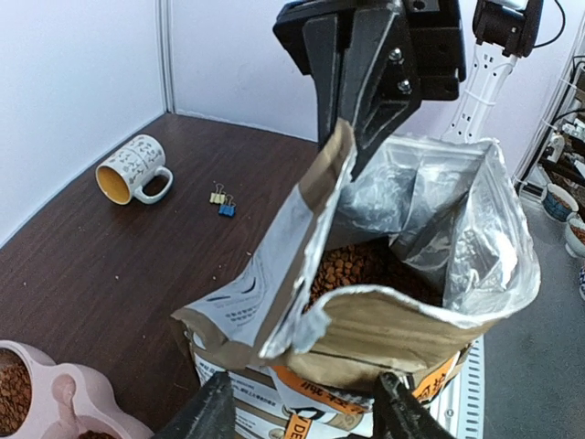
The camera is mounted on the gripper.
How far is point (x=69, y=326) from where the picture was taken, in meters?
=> 0.328 meters
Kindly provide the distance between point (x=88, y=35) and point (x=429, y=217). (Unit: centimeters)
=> 74.0 centimeters
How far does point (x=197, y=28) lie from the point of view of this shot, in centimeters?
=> 66.9 centimeters
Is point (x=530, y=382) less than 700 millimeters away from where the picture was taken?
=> yes
